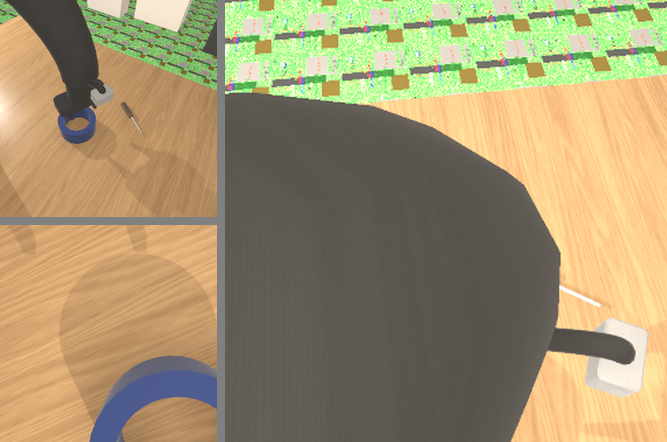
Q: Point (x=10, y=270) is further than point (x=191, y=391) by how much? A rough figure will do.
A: Point (x=10, y=270) is 6cm farther back.
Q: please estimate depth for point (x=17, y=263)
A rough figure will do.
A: Somewhere near 22cm.
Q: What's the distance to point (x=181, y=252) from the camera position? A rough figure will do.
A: Somewhere near 21cm.
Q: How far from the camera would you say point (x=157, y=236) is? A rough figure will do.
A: About 21cm from the camera.
